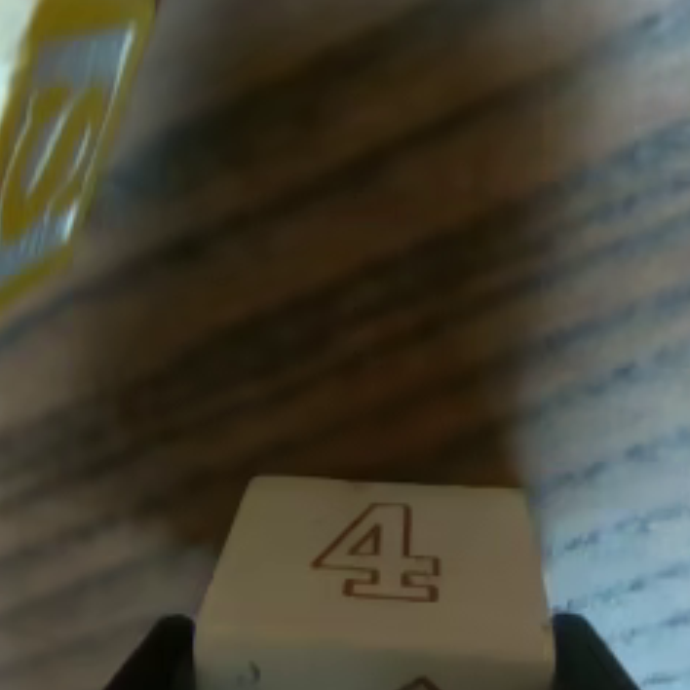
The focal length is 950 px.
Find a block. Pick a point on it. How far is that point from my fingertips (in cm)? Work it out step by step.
Where the fingertips would meet: pixel (347, 671), depth ≈ 9.5 cm
Block: pixel (375, 644), depth ≈ 8.0 cm
Forward = object depth - fingertip depth = 8.0 - 9.5 = -1.5 cm
Right of the fingertips ≈ 0.2 cm
Down from the fingertips ≈ -0.8 cm
Straight-line distance = sqrt(forward^2 + right^2 + down^2) = sqrt((-1.5)^2 + 0.2^2 + (-0.8)^2) = 1.7 cm
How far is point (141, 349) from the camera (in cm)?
10.4
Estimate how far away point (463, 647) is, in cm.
8.0
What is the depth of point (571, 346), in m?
0.099
